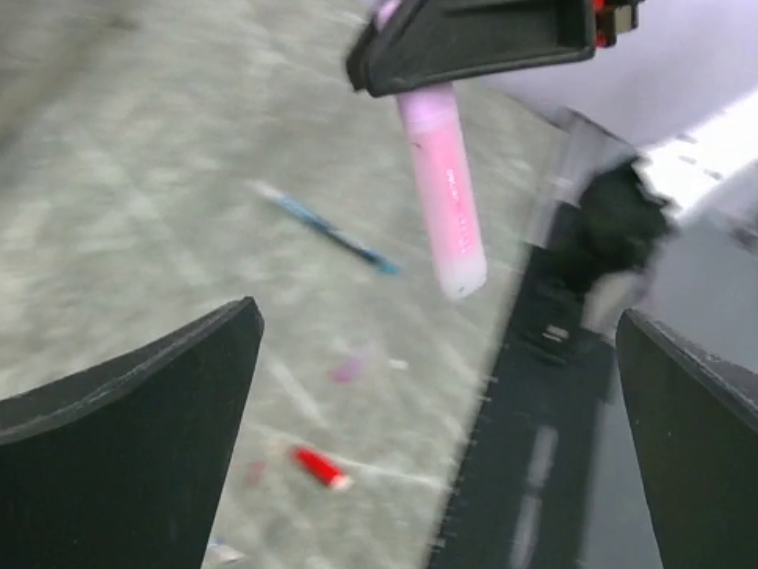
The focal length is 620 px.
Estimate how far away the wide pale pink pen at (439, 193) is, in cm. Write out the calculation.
Real size ≈ 2.1 cm
Edges: (421, 198), (472, 186)
Size in the image = √((472 - 421)² + (198 - 186)²) = 52 px
Depth = focal length · real size / size in the image = 620 · 2.1 / 52 = 25.0 cm
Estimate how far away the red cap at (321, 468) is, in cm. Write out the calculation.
Real size ≈ 4.4 cm
Edges: (295, 447), (346, 488)
Size in the image = √((346 - 295)² + (488 - 447)²) = 65 px
Depth = focal length · real size / size in the image = 620 · 4.4 / 65 = 42.0 cm
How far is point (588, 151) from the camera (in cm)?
79.6
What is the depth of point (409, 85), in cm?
21.0
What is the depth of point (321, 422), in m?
0.438
